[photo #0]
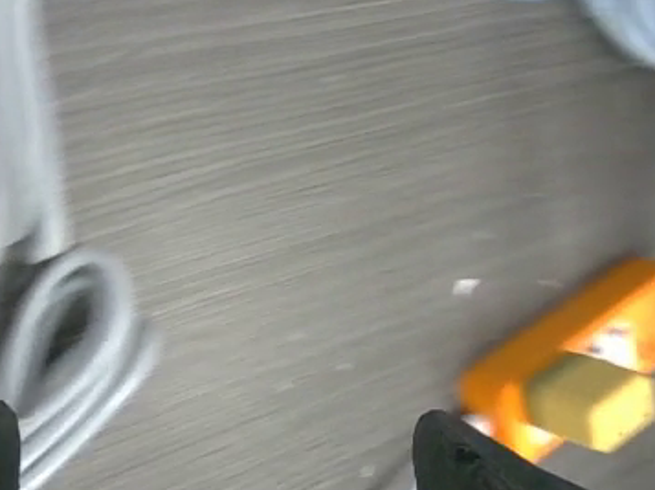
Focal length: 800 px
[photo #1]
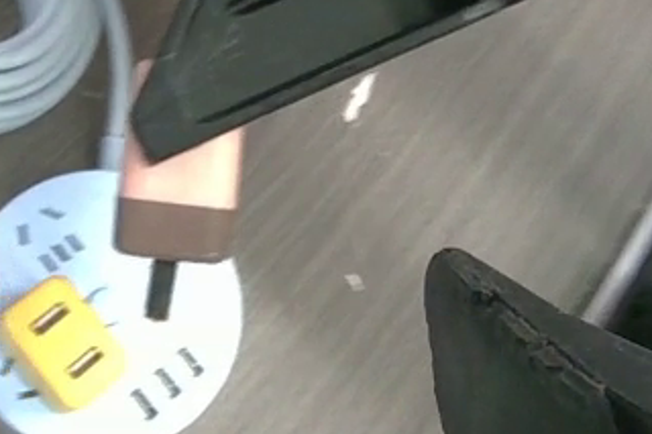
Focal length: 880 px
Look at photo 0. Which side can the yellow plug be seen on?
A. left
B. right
B. right
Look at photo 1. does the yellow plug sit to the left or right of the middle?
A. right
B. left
B. left
